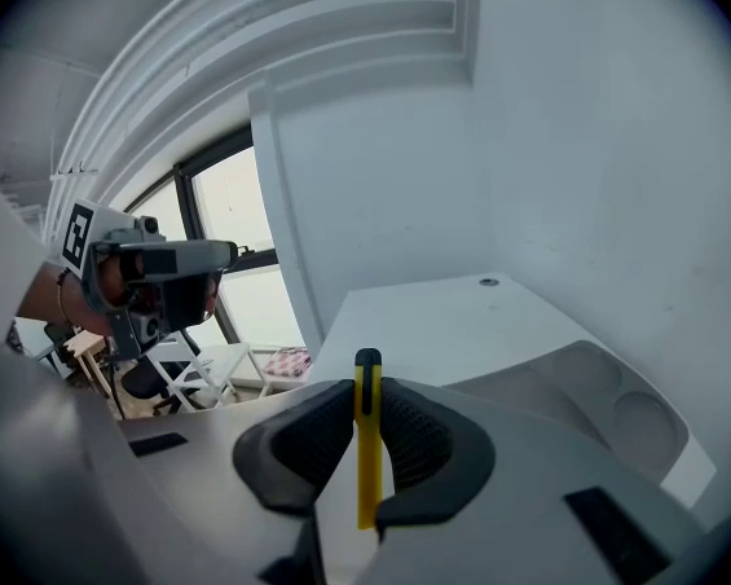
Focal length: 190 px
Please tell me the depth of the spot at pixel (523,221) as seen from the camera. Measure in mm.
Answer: I'd estimate 542 mm.
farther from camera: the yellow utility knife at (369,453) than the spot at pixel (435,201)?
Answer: no
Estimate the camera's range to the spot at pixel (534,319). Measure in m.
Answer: Around 0.375 m.
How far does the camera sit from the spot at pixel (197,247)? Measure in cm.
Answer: About 12.3 cm.
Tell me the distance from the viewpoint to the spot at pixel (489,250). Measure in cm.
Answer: The camera is 81.7 cm from the spot at pixel (489,250).
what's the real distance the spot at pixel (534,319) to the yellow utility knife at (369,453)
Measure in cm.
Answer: Best guess: 48.7 cm.
